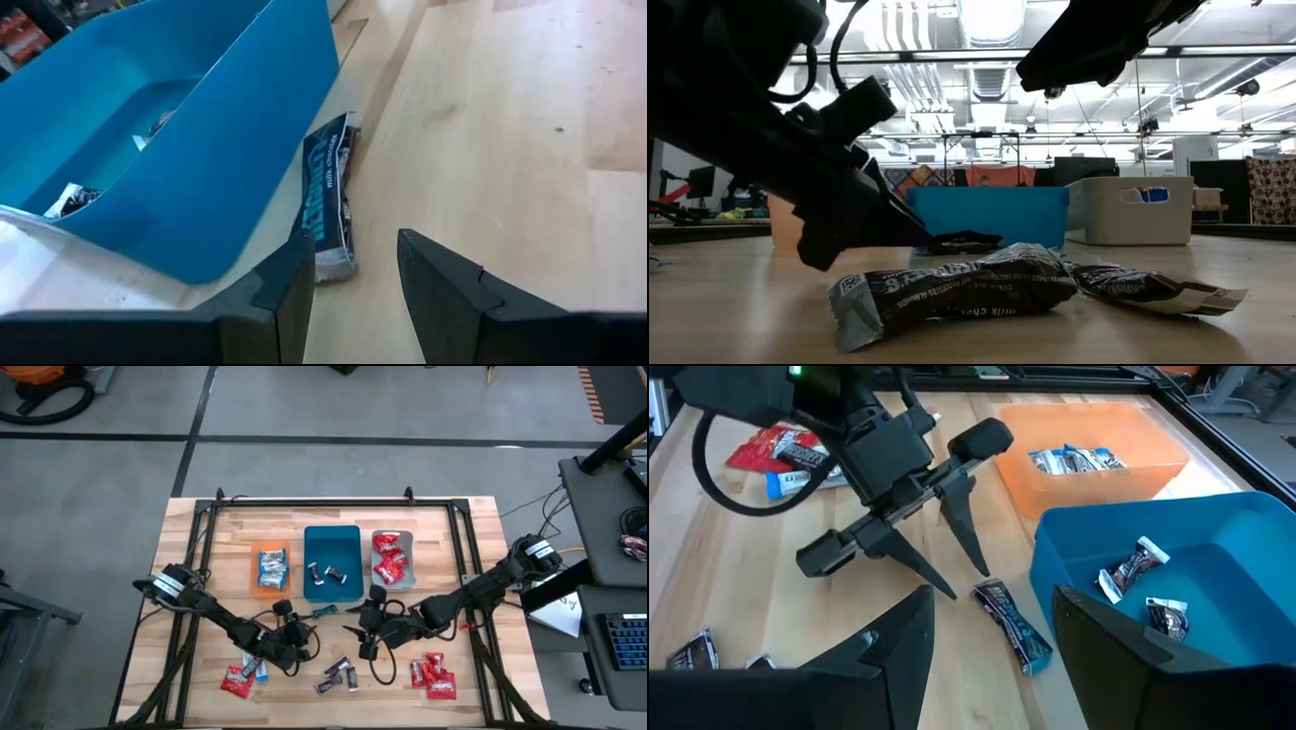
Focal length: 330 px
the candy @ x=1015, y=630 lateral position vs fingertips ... Right 0.022 meters
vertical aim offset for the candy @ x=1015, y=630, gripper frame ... Down 0.089 meters
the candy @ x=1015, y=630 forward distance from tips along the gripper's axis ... 0.112 meters
